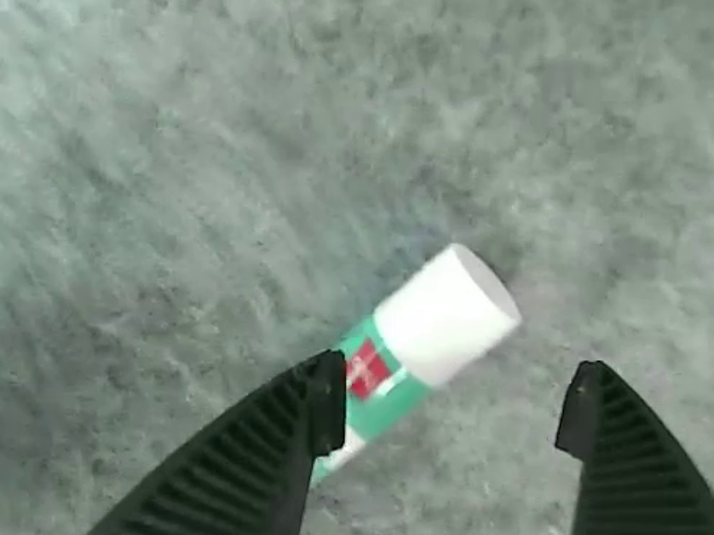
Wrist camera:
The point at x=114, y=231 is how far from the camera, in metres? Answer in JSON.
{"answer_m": 0.133}
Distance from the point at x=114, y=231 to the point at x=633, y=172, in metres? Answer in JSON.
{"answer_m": 0.101}
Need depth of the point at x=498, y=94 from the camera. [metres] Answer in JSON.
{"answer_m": 0.115}
